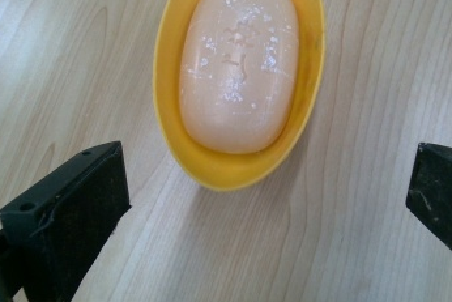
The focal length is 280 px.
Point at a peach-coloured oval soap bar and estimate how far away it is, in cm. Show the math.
Position in the image: (238, 67)
Edge pixels: (180, 71), (295, 71)
Size in pixels = 295 − 180 = 115 px
Real size ≈ 5.4 cm
Depth = focal length × real size / size in pixels = 280 × 5.4 / 115 = 13.1 cm
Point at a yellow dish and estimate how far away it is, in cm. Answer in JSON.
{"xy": [225, 171], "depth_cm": 13.2}
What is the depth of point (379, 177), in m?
0.17
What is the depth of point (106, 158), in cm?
8.0
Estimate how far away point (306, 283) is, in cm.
16.4
